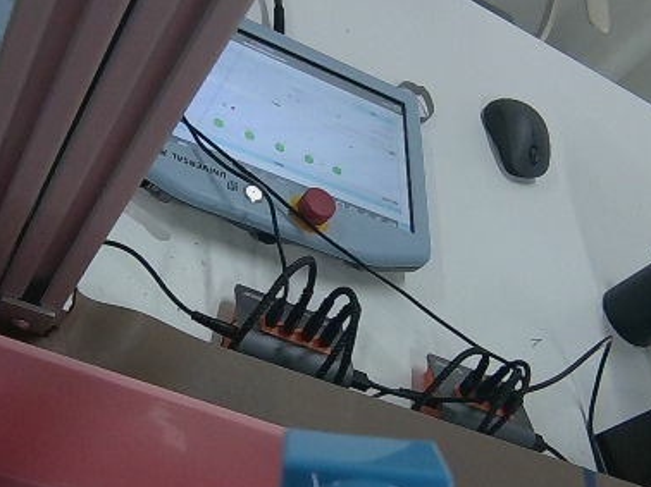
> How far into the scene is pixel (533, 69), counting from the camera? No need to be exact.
107 cm
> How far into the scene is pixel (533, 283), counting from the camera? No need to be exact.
82 cm
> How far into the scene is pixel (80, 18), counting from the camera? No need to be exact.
25 cm
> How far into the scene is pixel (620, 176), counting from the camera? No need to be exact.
105 cm
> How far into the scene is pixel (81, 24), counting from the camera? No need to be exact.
25 cm
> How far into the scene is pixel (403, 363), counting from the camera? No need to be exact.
66 cm
